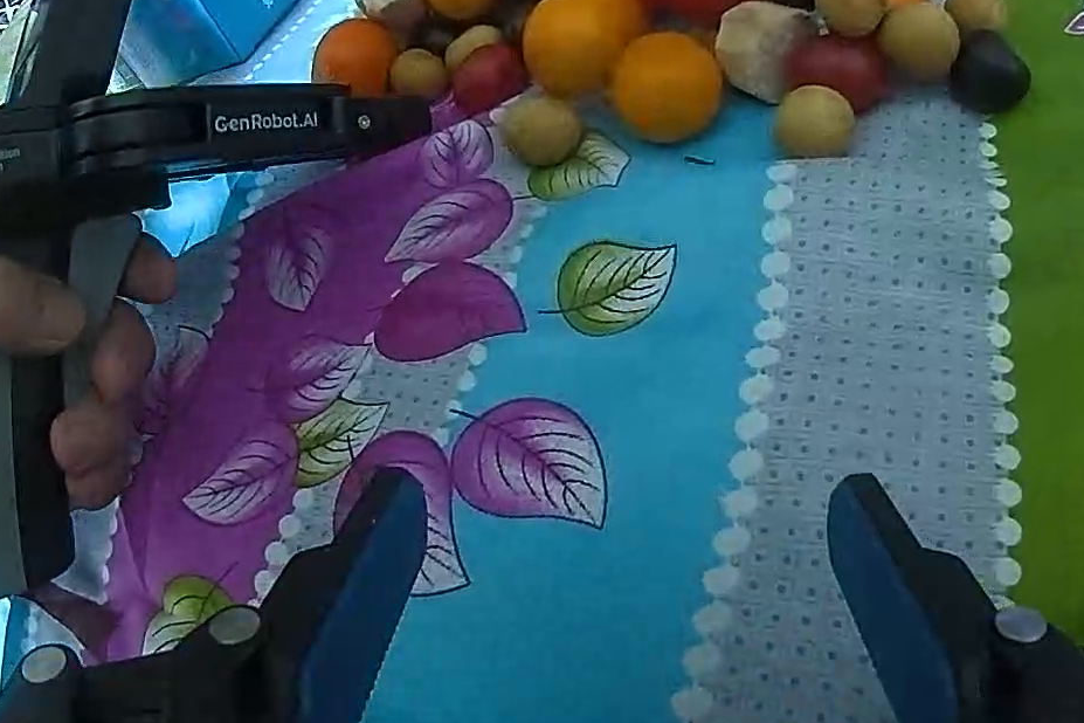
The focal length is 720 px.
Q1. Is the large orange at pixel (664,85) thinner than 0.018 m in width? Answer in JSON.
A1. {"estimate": false}

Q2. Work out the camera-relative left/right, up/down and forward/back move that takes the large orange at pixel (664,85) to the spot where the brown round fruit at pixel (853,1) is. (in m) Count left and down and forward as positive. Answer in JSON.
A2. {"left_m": -0.055, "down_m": -0.023, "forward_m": -0.021}

